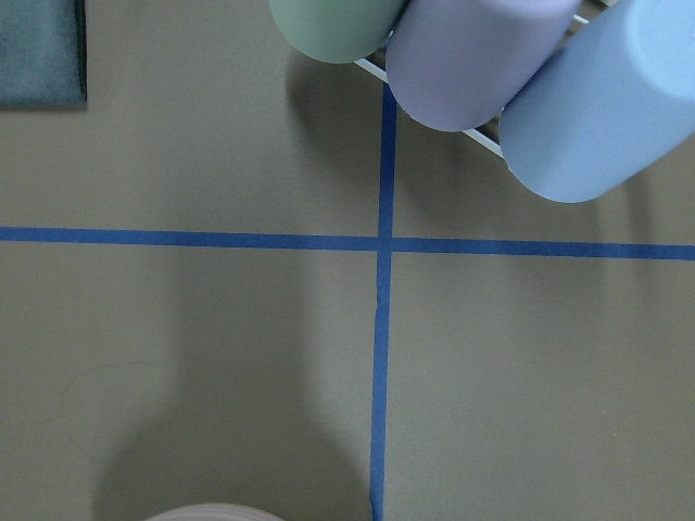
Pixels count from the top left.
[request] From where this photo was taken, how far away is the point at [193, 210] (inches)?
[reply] 14.1 in.
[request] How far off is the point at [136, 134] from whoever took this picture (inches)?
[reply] 14.1 in.
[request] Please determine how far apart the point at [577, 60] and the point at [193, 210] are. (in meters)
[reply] 0.257 m.
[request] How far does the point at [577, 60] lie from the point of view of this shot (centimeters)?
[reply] 21.7 cm.
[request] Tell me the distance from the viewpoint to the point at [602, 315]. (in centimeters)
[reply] 34.8 cm.
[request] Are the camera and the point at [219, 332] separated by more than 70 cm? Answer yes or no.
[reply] No.
